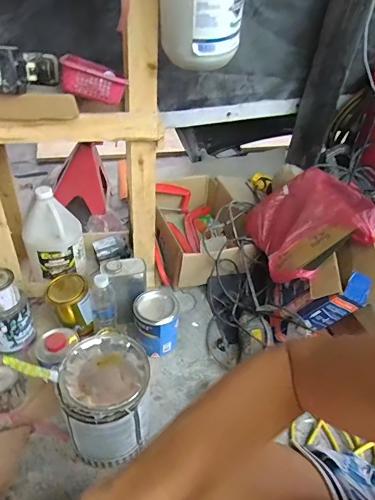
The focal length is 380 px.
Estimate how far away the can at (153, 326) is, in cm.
92.4
